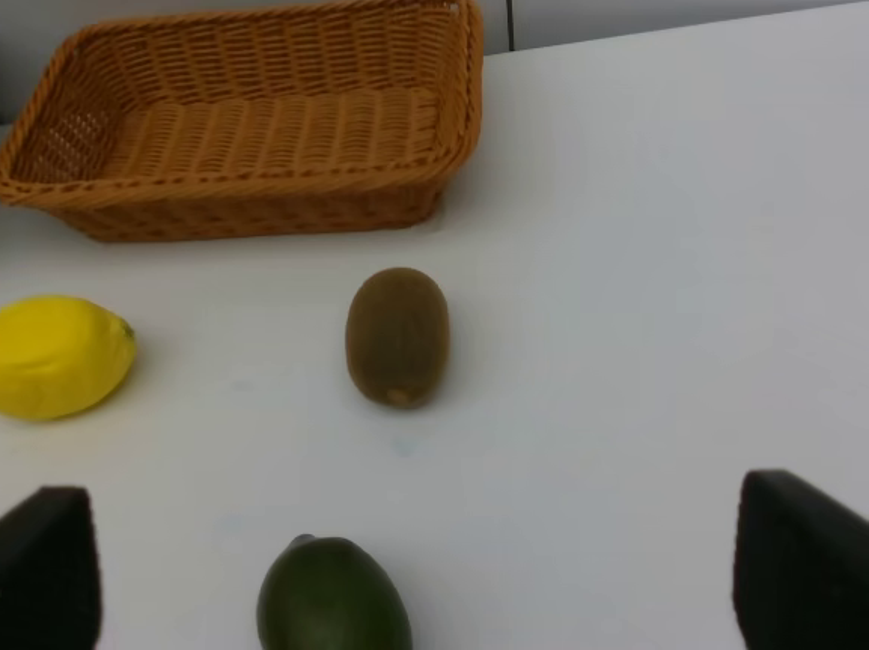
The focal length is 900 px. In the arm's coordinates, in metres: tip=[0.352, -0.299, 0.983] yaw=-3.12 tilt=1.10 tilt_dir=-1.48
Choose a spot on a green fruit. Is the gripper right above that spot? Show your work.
Green fruit: at (335, 596)
Going straight down, the gripper lands: below the image
Gap right in the image ≈ -0.054 m
Gap up in the image ≈ 0.082 m
Image right, in the arm's axes = (cos(yaw), sin(yaw)) = (cos(-3.12), sin(-3.12)) = (-1.000, -0.022)
Image up, in the arm's axes = (-sin(yaw), cos(yaw)) = (0.022, -1.000)
Move = gap right × image right + gap up × image up = -0.054 × (-1.000, -0.022) + 0.082 × (0.022, -1.000) = (0.056, -0.081) m
New position = tip + move = (0.352, -0.299) + (0.056, -0.081) = (0.408, -0.380) m
Distance to move = √(0.056² + (-0.081)²) = 0.098 m
Lined up (within 0.02 m)? 0.098 ≥ 0.02, so no
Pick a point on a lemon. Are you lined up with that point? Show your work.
Lemon: at (48, 358)
Going straight down, the gripper lands: below the image
Gap right in the image ≈ -0.202 m
Gap up in the image ≈ 0.214 m
Image right, in the arm's axes = (cos(yaw), sin(yaw)) = (cos(-3.12), sin(-3.12)) = (-1.000, -0.022)
Image up, in the arm's axes = (-sin(yaw), cos(yaw)) = (0.022, -1.000)
Move = gap right × image right + gap up × image up = -0.202 × (-1.000, -0.022) + 0.214 × (0.022, -1.000) = (0.207, -0.210) m
New position = tip + move = (0.352, -0.299) + (0.207, -0.210) = (0.559, -0.509) m
Distance to move = √(0.207² + (-0.210)²) = 0.295 m
Lined up (within 0.02 m)? 0.295 ≥ 0.02, so no
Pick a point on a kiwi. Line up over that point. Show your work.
Kiwi: at (396, 336)
Going straight down, the gripper lands: below the image
Gap right in the image ≈ -0.031 m
Gap up in the image ≈ 0.218 m
Image right, in the arm's axes = (cos(yaw), sin(yaw)) = (cos(-3.12), sin(-3.12)) = (-1.000, -0.022)
Image up, in the arm's axes = (-sin(yaw), cos(yaw)) = (0.022, -1.000)
Move = gap right × image right + gap up × image up = -0.031 × (-1.000, -0.022) + 0.218 × (0.022, -1.000) = (0.036, -0.217) m
New position = tip + move = (0.352, -0.299) + (0.036, -0.217) = (0.388, -0.516) m
Distance to move = √(0.036² + (-0.217)²) = 0.220 m
Lined up to begin with (within 0.02 m)? 0.220 ≥ 0.02, so no
